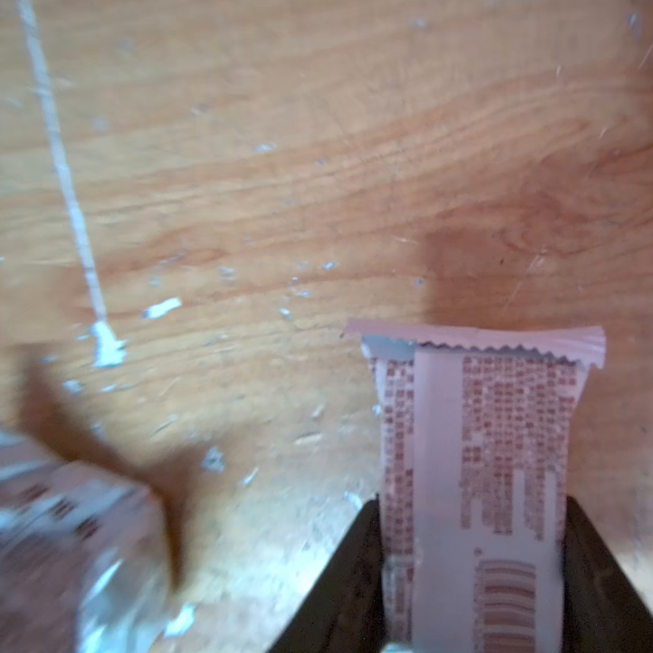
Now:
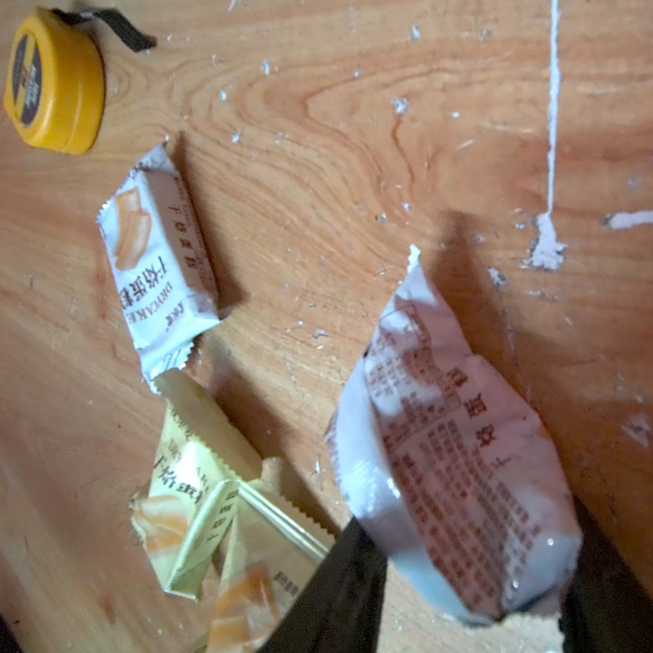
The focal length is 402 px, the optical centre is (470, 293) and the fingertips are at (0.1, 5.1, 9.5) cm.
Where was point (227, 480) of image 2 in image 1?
out of view
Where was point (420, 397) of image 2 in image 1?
out of view
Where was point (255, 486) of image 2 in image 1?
out of view
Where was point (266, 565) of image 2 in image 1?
out of view
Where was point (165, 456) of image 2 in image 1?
out of view
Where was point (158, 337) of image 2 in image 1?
out of view
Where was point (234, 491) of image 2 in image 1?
out of view
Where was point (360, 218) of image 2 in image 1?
out of view
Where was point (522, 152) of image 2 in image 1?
[67, 278]
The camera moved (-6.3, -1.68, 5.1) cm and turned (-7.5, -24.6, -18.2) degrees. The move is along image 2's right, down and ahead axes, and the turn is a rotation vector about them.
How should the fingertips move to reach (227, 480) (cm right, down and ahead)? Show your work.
Match in image 1: out of view, so can't triangulate
Depth ~ 13.4 cm
Right of the camera ~ -8.1 cm
Down from the camera ~ 5.8 cm
Offset = (right, down, depth) - fingertips = (-8.1, 5.8, 13.4) - (0.1, 5.1, 9.5) = (-8.2, 0.7, 3.9) cm
Between the fingers? no
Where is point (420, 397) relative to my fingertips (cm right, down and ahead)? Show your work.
Match in image 1: out of view, so can't triangulate
Depth ~ 8.3 cm
Right of the camera = (x - centre x) * depth / focal length = (420 - 470) * 8.3 / 402 = -1.0 cm
Down from the camera = (y - centre y) * depth / focal length = (397 - 293) * 8.3 / 402 = 2.1 cm
Offset = (right, down, depth) - fingertips = (-1.0, 2.1, 8.3) - (0.1, 5.1, 9.5) = (-1.1, -3.0, -1.2) cm
Between the fingers? no
